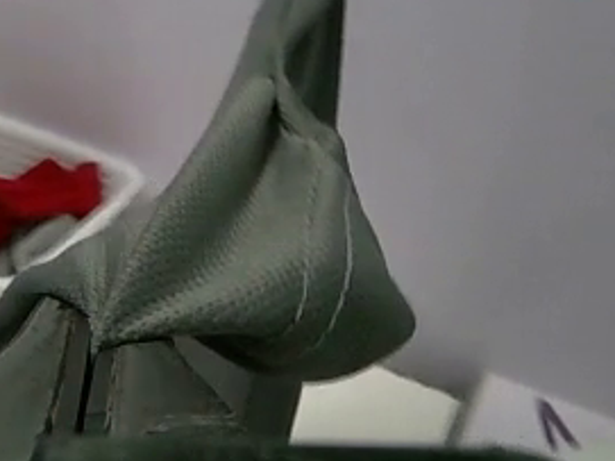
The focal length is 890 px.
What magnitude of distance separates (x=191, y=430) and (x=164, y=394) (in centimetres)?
1.1

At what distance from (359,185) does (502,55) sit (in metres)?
0.193

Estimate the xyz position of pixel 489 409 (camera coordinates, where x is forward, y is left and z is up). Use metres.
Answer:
(0.932, -0.174, -0.176)

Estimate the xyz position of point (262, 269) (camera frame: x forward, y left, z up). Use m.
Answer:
(0.141, 0.007, -0.006)

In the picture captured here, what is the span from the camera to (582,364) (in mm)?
933

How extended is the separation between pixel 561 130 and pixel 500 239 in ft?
0.416

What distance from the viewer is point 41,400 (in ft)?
0.287

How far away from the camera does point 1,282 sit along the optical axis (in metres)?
0.805

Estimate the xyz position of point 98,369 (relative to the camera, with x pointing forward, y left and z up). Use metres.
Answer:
(0.098, 0.023, -0.016)

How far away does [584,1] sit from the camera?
2.505 feet

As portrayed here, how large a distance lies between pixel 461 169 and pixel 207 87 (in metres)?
0.268

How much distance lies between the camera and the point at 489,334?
0.955 metres

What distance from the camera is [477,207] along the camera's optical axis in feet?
2.917

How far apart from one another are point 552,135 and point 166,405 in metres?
0.781

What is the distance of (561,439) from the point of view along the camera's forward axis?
0.918 meters

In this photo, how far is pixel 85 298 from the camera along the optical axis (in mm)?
124

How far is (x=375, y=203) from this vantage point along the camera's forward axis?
3.032 ft

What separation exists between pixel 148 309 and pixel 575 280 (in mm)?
816
